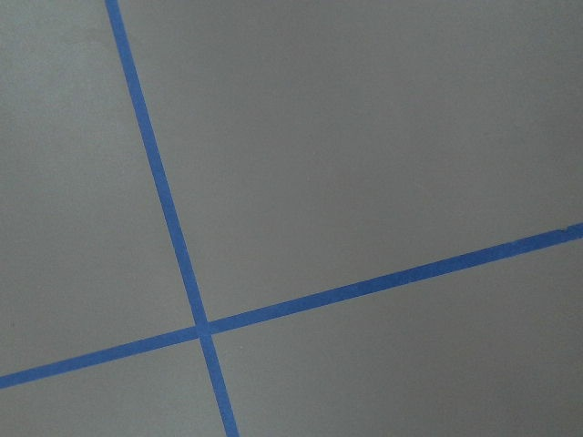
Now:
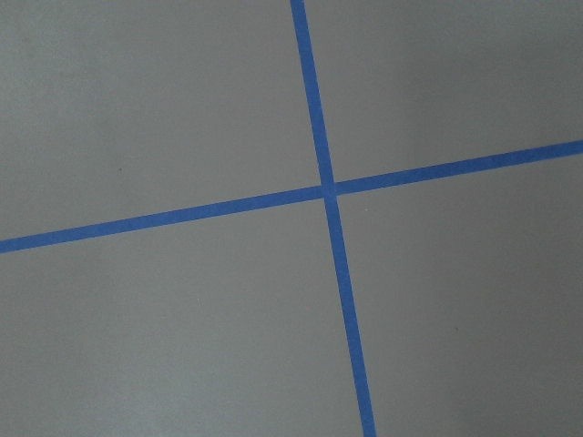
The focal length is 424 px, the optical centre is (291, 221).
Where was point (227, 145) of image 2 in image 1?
[103, 293]
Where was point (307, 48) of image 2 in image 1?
[167, 194]
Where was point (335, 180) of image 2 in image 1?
[209, 320]
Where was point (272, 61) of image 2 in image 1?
[136, 210]
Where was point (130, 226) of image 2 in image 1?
[25, 377]
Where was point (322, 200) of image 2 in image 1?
[197, 341]
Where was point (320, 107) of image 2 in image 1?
[185, 250]
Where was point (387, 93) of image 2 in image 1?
[247, 230]
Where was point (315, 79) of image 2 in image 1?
[178, 223]
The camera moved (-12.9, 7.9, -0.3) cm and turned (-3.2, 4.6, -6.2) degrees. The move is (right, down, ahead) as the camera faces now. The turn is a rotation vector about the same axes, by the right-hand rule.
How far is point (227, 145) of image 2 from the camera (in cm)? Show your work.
In image 1: (103, 293)
Lens distortion: small
Without the rotation = (103, 293) rotated by (3.2, -4.6, 6.2) degrees = (56, 248)
Disparity in x = 56 - 227 = -171 px
Pixels from centre = 56 - 291 = -235 px
Depth = (focal length × move right - pixels from centre × move ahead) / disparity = (424 × (-12.9) - (-235) × (-0.3)) / (-171) = (-5469.6 - 70.5) / (-171) = -5540.1 / (-171) = 32.4 cm
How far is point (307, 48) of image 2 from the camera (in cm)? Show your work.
In image 1: (167, 194)
Lens distortion: small
Without the rotation = (167, 194) rotated by (3.2, -4.6, 6.2) degrees = (133, 153)
Disparity in x = 133 - 307 = -174 px
Pixels from centre = 133 - 291 = -158 px
Depth = (focal length × move right - pixels from centre × move ahead) / disparity = (424 × (-12.9) - (-158) × (-0.3)) / (-174) = (-5469.6 - 47.4) / (-174) = -5517 / (-174) = 31.7 cm
